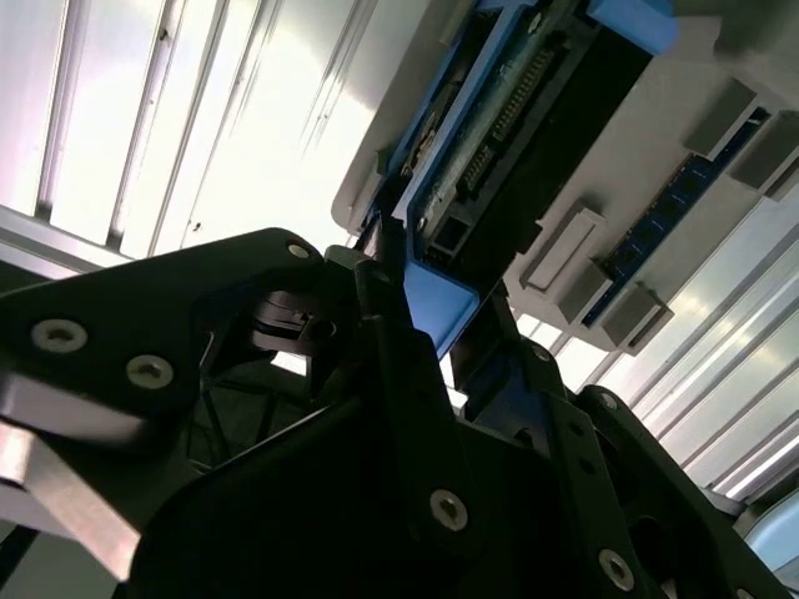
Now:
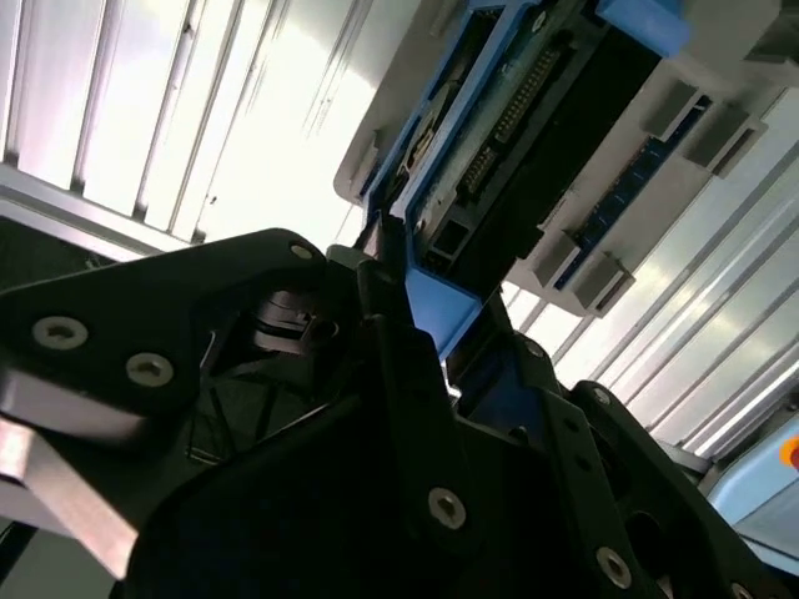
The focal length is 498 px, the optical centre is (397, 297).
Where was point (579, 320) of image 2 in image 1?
[606, 354]
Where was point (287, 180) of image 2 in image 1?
[280, 204]
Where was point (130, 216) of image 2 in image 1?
[103, 245]
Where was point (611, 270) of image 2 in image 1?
[645, 303]
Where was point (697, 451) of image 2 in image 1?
[729, 492]
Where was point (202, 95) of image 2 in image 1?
[182, 110]
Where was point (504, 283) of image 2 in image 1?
[524, 316]
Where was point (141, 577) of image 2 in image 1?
on the gripper
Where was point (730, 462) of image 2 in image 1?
[769, 507]
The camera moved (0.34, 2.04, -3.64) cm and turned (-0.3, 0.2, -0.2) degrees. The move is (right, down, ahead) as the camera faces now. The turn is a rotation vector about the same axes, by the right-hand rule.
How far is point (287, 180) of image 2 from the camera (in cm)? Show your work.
Same point in image 1: (280, 204)
Lens distortion: small
With the camera's turn undone = (280, 204) rotated by (0.3, -0.2, 0.2) degrees = (278, 201)
Disparity in y = 201 - 180 = 21 px
Pixels from centre = 201 - 297 = -96 px
Depth = (focal length · move down - pixels from centre · move ahead) / disparity = (498 · 2.04 - (-96) · (-3.64)) / 21 = (1015.92 - 349.44) / 21 = 666.48 / 21 = 31.7 cm
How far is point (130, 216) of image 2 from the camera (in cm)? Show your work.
Same point in image 1: (103, 245)
Lens distortion: small
With the camera's turn undone = (103, 245) rotated by (0.3, -0.2, 0.2) degrees = (101, 241)
Disparity in x = 101 - 130 = -29 px
Pixels from centre = 101 - 397 = -296 px
Depth = (focal length · move right - pixels from centre · move ahead) / disparity = (498 · 0.34 - (-296) · (-3.64)) / (-29) = (169.32 - 1077.44) / (-29) = -908.12 / (-29) = 31.3 cm
